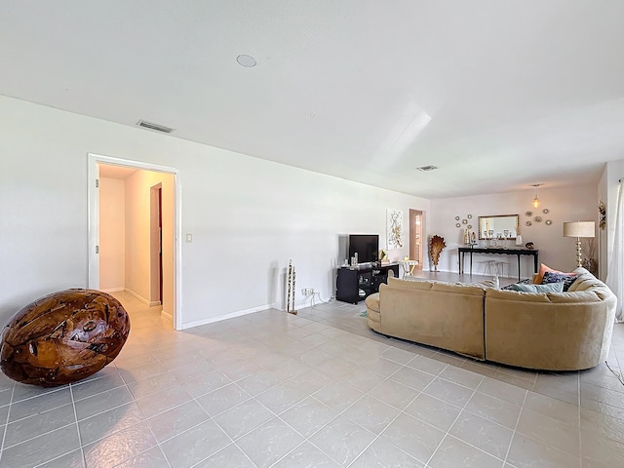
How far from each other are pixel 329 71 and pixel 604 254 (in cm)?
557

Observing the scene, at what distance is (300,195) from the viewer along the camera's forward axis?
503 centimetres

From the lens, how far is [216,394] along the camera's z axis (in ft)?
7.21

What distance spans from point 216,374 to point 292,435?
1020 mm

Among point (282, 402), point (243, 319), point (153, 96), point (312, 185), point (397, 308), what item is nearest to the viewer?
point (282, 402)

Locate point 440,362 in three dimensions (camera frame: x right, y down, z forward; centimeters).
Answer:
(122, 122, 278)

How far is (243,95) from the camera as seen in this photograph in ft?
8.04

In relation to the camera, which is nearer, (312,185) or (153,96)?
(153,96)

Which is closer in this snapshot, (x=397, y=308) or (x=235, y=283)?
(x=397, y=308)

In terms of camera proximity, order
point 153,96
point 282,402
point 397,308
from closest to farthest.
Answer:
point 282,402, point 153,96, point 397,308

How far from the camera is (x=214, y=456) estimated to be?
1584mm

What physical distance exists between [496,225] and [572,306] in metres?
6.29

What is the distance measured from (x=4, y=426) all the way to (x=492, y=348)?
12.2 ft

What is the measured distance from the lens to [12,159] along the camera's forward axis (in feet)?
8.46

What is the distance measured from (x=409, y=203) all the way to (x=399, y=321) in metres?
5.43

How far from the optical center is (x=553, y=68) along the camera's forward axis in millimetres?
2023

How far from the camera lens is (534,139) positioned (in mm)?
3500

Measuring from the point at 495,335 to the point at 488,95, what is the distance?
213 cm

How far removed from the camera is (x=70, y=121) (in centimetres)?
286

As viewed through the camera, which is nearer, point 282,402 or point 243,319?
point 282,402

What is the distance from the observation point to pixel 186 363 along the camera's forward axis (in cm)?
272

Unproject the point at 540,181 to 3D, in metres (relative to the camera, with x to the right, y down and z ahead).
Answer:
(4.80, -1.10, 6.15)

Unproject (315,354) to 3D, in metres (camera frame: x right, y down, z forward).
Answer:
(0.03, 1.20, 2.91)
